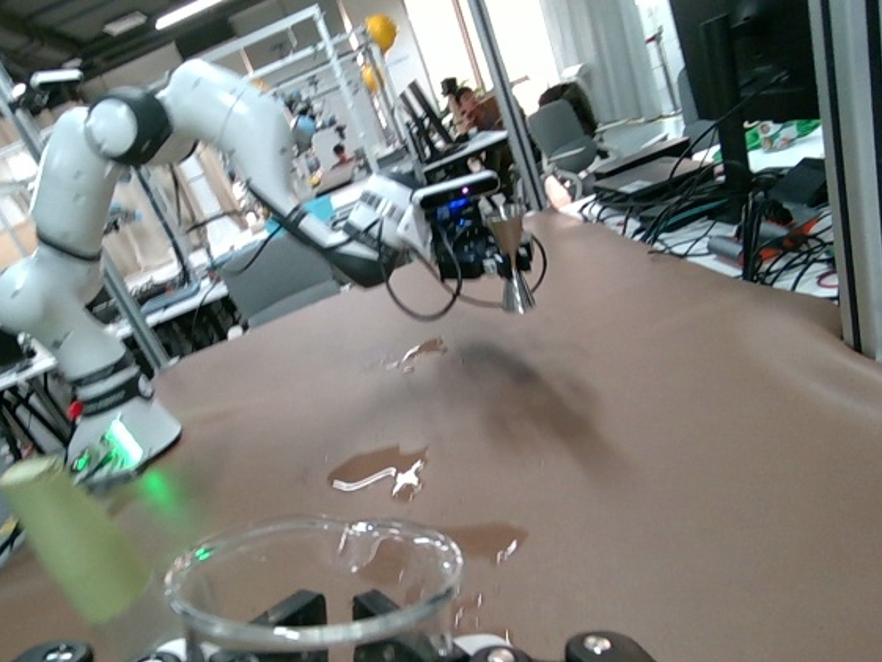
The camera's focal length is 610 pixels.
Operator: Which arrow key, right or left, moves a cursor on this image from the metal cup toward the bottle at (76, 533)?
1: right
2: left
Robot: 2
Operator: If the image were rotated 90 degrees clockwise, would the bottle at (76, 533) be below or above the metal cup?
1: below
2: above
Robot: 2
